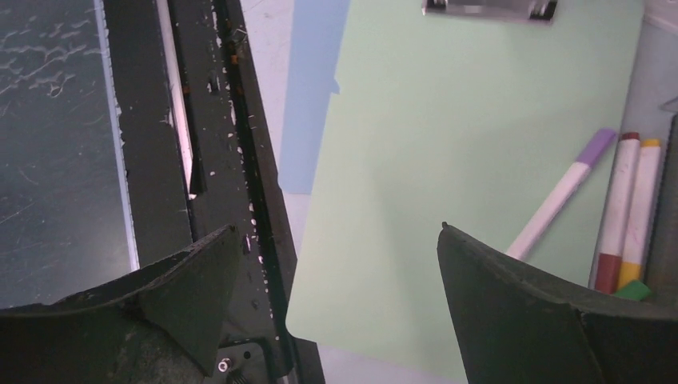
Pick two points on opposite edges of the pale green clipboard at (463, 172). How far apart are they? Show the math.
Physical span ≈ 18.7 cm
Endpoints: (322, 143), (549, 190)
Span in the image = √((549 − 322)² + (190 − 143)²) = 232 px
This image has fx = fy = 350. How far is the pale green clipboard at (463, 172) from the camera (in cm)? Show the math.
Distance from the camera = focal length × physical span ÷ span in the image = 350 × 18.7 ÷ 232 = 28.2 cm
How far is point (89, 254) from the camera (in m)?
0.327
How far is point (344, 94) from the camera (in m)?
0.304
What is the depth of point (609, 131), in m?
0.261
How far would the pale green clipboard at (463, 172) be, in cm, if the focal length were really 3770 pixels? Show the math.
Distance from the camera = focal length × physical span ÷ span in the image = 3770 × 18.7 ÷ 232 = 303.9 cm
